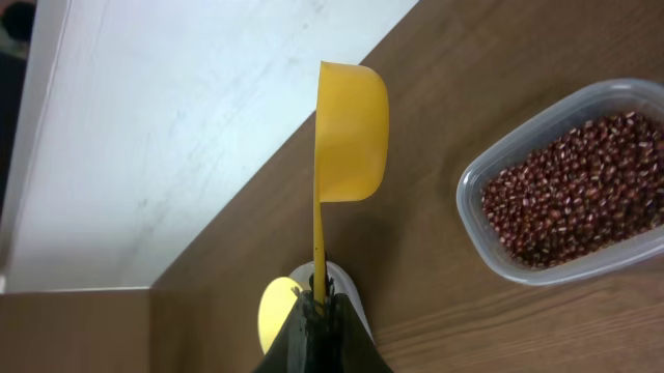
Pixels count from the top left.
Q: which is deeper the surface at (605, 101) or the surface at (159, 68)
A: surface at (159, 68)
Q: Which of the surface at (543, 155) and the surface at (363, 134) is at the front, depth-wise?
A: surface at (363, 134)
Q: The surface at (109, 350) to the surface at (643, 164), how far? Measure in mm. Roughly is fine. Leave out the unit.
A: 1231
